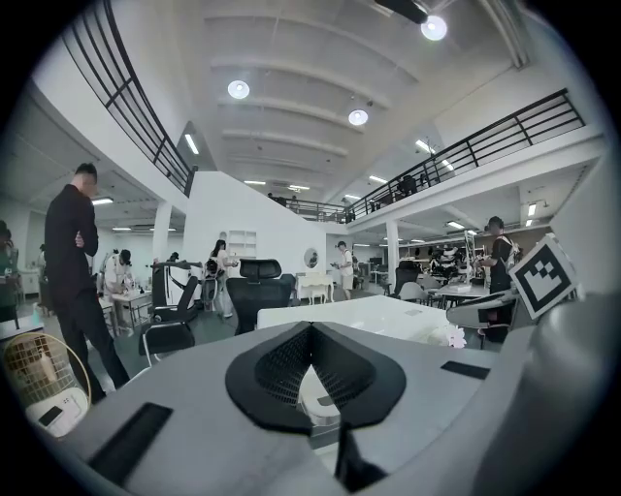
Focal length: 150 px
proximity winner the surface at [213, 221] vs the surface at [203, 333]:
the surface at [203, 333]
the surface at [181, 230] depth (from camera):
4.82 m
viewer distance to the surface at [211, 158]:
4.59 m
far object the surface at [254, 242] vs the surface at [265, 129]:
the surface at [265, 129]
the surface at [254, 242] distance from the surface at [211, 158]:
4.30 m
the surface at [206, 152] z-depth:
4.22 m
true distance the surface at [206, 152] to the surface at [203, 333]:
5.94 m
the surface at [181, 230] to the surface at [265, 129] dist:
5.27 m
